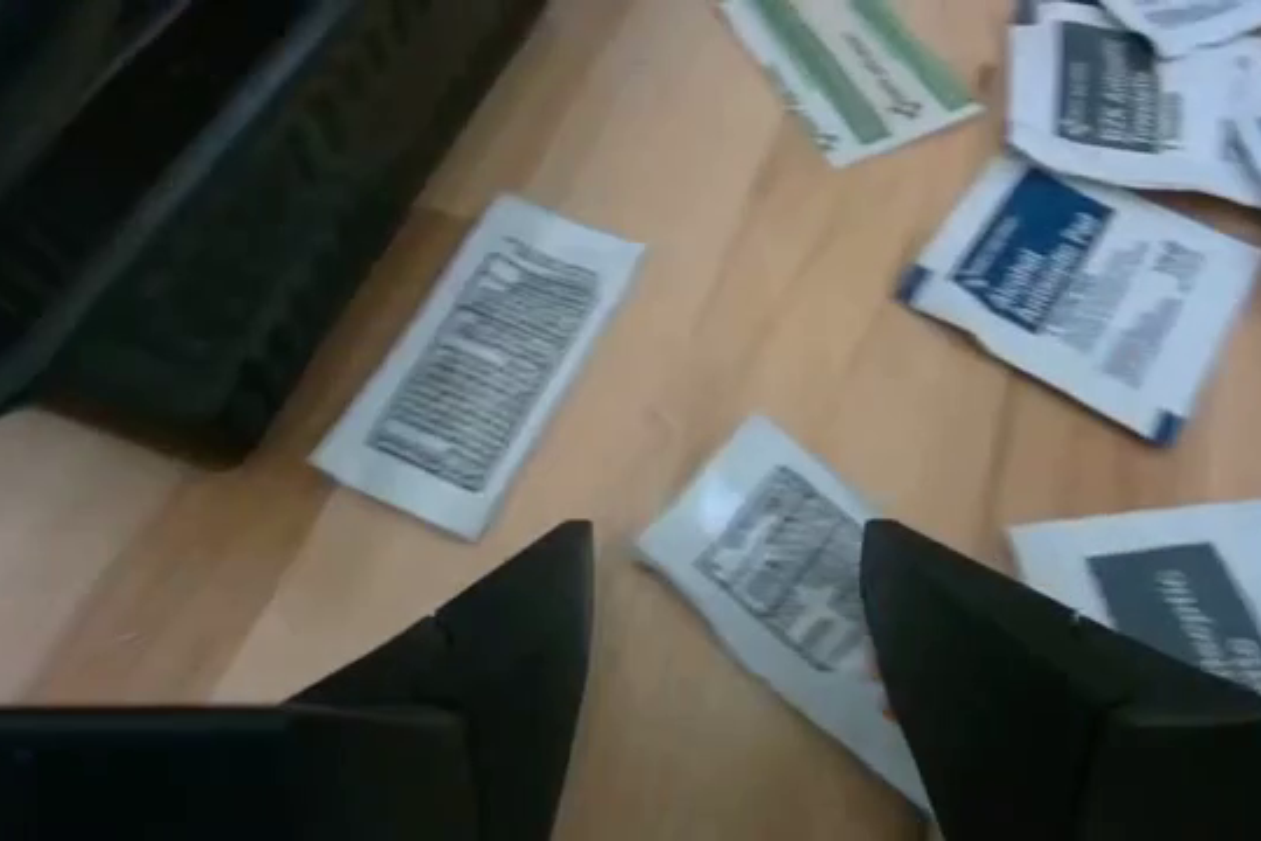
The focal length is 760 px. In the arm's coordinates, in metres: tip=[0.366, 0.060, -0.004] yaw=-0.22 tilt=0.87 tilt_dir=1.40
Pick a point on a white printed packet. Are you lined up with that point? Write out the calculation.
White printed packet: at (1252, 585)
Spot straight below the gripper: (732, 573)
Offset right in the picture: about 0.077 m
Offset up in the picture: about -0.003 m
Picture right, in the arm's axes = (cos(yaw), sin(yaw)) = (cos(-0.22), sin(-0.22)) = (0.976, -0.218)
Picture up, in the arm's axes = (-sin(yaw), cos(yaw)) = (0.218, 0.976)
Move = offset right * picture right + offset up * picture up = 0.077 * (0.976, -0.218) + (-0.003) * (0.218, 0.976) = (0.074, -0.020) m
Target = tip + move = (0.366, 0.060) + (0.074, -0.020) = (0.440, 0.040) m
Distance to move = sqrt(0.074^2 + (-0.020)^2) = 0.077 m
Lined up (within 0.02 m)? 0.077 >= 0.02, so no
